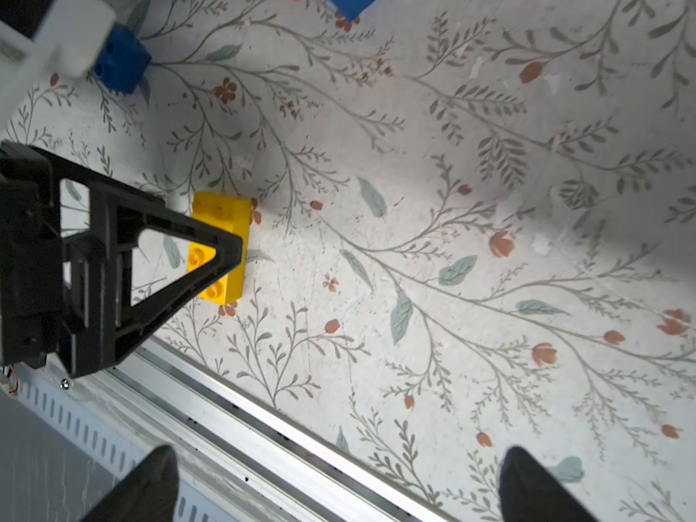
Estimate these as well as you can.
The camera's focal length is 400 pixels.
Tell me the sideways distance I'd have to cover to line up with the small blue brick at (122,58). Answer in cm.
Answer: 14.7 left
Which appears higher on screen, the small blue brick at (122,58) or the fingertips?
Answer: the small blue brick at (122,58)
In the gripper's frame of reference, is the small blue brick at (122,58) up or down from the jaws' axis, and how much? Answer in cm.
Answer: 7.1 up
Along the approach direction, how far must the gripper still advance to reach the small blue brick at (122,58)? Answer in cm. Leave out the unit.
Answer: 22.0
